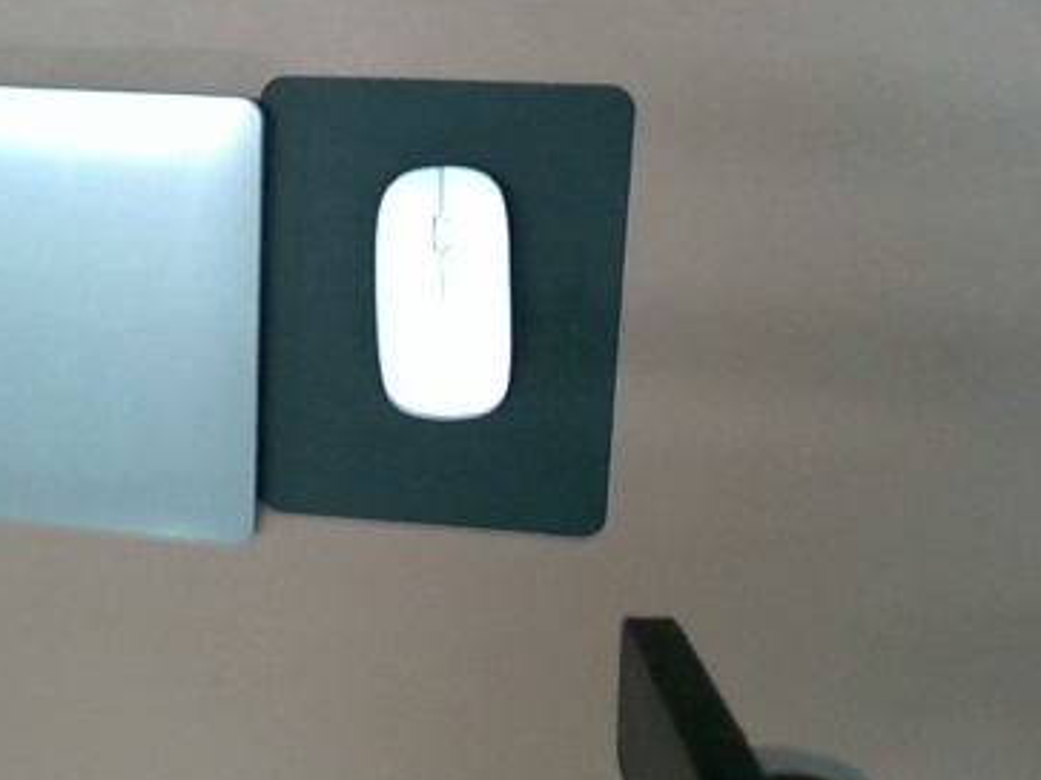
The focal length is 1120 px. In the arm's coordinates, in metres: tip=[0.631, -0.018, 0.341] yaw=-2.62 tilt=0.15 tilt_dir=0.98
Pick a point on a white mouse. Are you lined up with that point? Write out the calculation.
White mouse: pixel (445, 239)
Where the gripper would land: (440, 280)
Gap right in the picture ~ 0.002 m
Gap up in the picture ~ 0.018 m
Picture right, in the arm's axes = (cos(yaw), sin(yaw)) = (cos(-2.62), sin(-2.62)) = (-0.867, -0.498)
Picture up, in the arm's axes = (-sin(yaw), cos(yaw)) = (0.498, -0.867)
Move = gap right * picture right + gap up * picture up = 0.002 * (-0.867, -0.498) + 0.018 * (0.498, -0.867) = (0.007, -0.017) m
Target = tip + move = (0.631, -0.018) + (0.007, -0.017) = (0.638, -0.035) m
Length of the move = sqrt(0.007**2 + (-0.017)**2) = 0.018 m
Lined up (within 0.02 m)? 0.018 < 0.02, so yes
